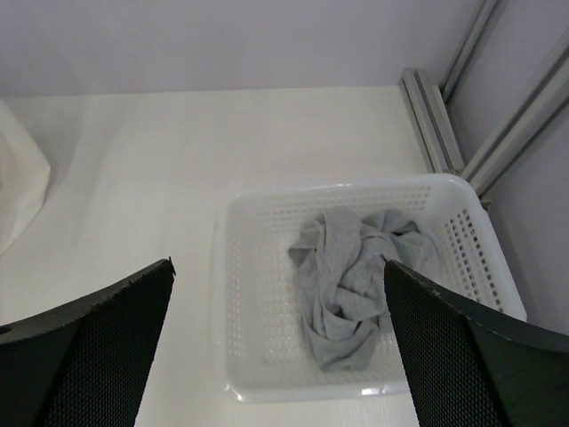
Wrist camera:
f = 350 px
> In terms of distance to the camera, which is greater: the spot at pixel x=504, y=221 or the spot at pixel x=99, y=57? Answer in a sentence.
I'd go with the spot at pixel x=99, y=57.
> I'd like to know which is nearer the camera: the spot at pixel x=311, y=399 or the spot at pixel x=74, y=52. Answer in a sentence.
Pretty sure it's the spot at pixel x=311, y=399.
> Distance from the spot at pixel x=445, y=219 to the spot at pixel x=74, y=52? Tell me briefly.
About 710mm, straight-line.
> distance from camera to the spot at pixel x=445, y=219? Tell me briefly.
508mm, roughly.
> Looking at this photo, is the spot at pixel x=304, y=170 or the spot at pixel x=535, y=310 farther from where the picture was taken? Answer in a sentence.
The spot at pixel x=304, y=170 is the farther one.
